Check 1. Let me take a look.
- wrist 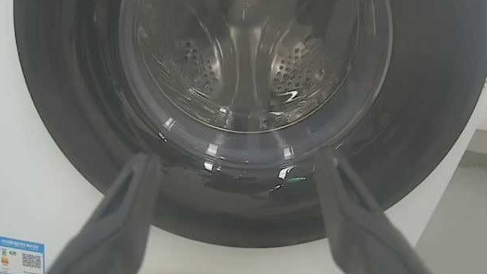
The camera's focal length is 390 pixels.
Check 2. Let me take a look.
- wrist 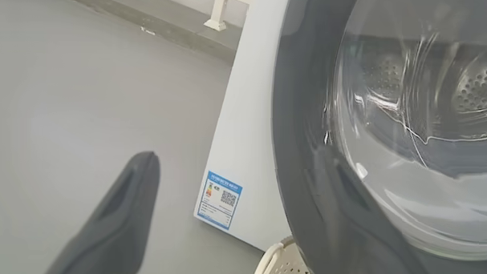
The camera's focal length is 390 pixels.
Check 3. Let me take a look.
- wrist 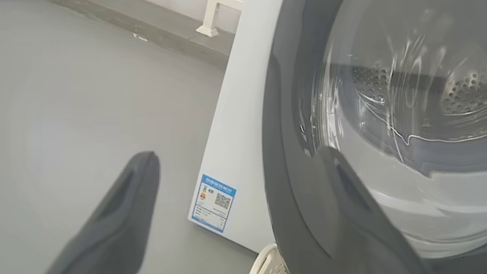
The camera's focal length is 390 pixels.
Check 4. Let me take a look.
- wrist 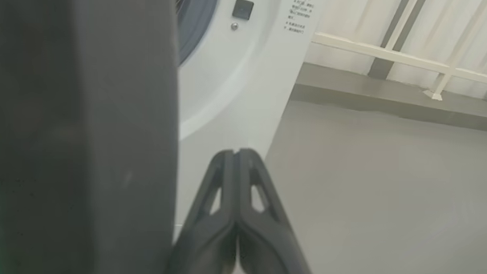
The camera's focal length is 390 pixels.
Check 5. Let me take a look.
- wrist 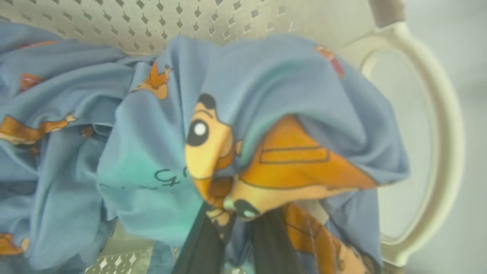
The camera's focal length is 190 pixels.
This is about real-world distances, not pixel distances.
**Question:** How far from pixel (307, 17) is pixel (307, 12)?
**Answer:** 0.008 m

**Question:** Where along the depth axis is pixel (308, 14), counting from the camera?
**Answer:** 0.197 m

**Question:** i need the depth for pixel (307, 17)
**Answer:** 0.201 m

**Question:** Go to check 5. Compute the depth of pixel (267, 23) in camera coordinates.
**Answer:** 0.203 m

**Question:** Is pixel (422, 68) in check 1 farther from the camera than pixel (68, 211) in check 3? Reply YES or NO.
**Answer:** NO

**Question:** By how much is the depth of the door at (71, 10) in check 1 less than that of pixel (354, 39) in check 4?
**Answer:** 1.108 m

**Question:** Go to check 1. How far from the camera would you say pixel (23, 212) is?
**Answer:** 0.510 m

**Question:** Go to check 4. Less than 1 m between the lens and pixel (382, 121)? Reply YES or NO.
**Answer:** NO

